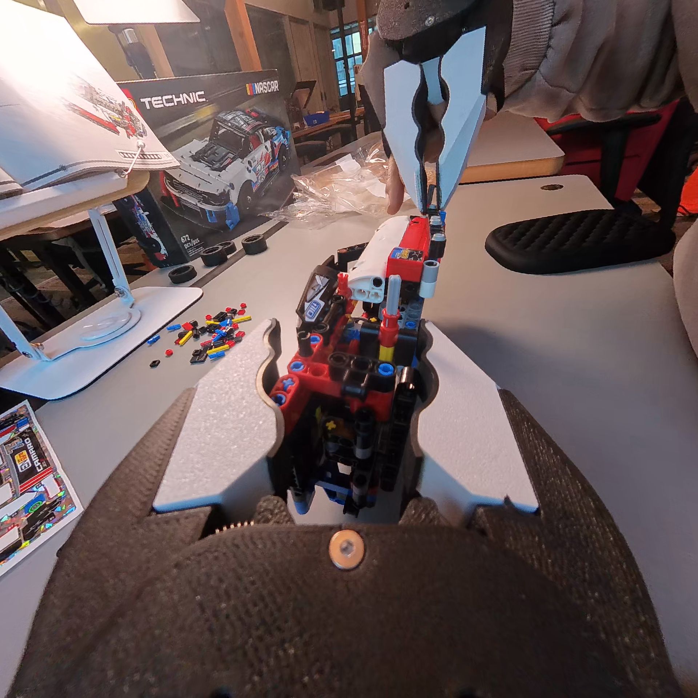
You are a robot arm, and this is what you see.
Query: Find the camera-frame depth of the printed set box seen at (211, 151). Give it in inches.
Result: 21.7 inches
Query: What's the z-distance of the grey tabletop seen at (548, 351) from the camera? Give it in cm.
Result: 24.5 centimeters
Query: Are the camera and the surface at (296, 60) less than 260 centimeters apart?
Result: no
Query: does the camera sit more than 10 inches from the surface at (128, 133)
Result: yes
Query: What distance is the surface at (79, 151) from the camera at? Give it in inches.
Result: 12.4 inches
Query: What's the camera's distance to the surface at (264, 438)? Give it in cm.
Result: 7.4 centimeters
